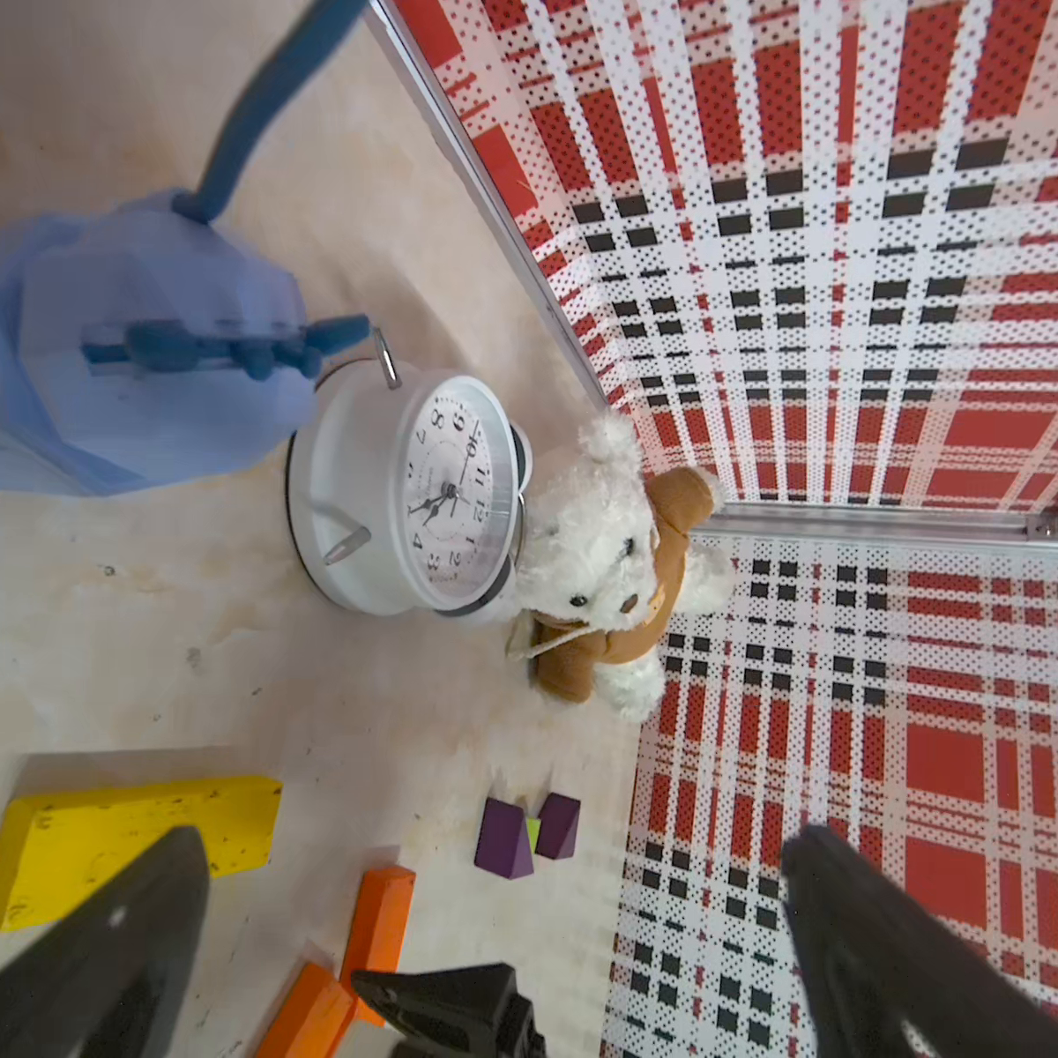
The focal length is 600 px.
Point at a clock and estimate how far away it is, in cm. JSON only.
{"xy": [406, 460], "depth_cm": 23.0}
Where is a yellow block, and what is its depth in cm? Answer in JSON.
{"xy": [70, 839], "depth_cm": 16.9}
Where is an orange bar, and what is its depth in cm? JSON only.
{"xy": [388, 887], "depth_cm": 29.9}
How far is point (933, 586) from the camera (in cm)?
72.0
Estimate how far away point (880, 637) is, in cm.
72.7
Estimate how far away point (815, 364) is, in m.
0.538
